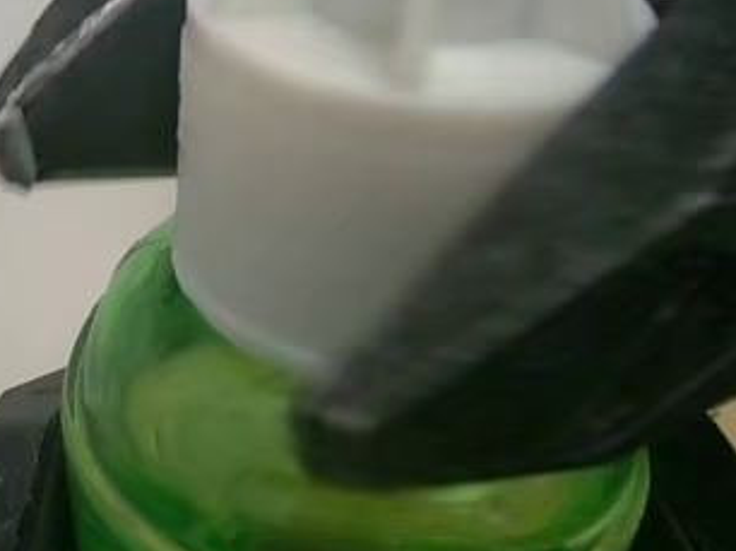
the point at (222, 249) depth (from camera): 2.2 in
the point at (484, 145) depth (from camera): 2.1 in
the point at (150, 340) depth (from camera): 2.4 in
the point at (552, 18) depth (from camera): 2.3 in
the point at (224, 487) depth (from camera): 2.3 in
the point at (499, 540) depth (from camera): 2.4 in
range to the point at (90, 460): 2.5 in
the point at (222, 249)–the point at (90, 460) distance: 0.7 in
